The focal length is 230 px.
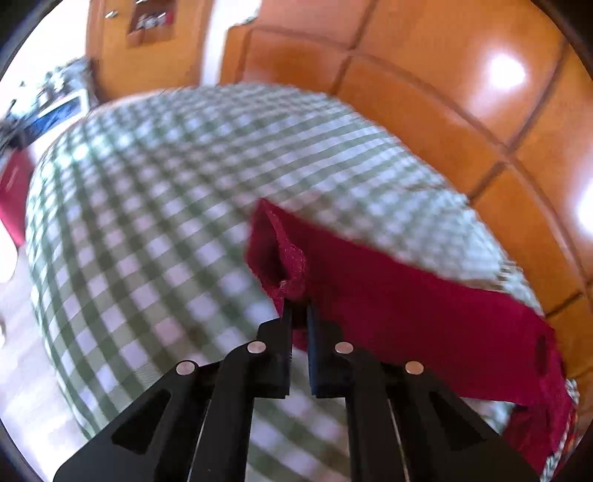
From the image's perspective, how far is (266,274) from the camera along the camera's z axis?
0.15 m

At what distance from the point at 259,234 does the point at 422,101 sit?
43.1 centimetres

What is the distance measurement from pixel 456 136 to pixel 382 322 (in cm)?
40.5

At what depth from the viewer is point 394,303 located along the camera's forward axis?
0.17m

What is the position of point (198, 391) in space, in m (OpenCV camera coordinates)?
(-0.032, 0.047, 0.060)

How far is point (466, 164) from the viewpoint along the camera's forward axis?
33.6cm

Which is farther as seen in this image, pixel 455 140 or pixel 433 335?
pixel 455 140

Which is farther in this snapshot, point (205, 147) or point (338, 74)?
point (338, 74)

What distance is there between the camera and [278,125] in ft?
0.88

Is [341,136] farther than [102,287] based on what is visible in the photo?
Yes

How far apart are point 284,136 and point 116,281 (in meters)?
0.24

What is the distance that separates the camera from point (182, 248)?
0.14 m

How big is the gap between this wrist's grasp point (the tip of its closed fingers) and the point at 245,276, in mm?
39

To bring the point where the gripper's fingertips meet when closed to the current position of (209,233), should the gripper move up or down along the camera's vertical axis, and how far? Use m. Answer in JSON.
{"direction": "up", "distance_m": 0.046}

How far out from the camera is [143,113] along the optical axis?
8.46 inches

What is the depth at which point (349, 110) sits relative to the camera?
1.227 feet

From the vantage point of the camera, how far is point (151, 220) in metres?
0.14

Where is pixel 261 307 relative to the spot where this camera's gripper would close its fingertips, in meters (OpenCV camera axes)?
(-0.020, 0.001, 0.006)

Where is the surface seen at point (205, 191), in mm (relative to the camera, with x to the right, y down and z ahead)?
(-74, -48, 175)

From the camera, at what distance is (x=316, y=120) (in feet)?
1.00

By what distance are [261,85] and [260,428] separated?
474 millimetres

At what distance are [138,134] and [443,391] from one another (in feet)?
1.06

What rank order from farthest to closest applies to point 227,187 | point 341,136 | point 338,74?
point 338,74 → point 341,136 → point 227,187

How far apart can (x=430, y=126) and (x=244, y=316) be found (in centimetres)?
47.1

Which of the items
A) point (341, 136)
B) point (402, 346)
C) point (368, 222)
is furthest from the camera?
point (341, 136)

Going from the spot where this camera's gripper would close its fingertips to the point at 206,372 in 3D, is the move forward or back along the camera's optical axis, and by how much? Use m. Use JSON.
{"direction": "back", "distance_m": 0.062}

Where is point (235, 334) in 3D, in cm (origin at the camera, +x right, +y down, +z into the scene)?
(-3.4, 4.9, 12.2)
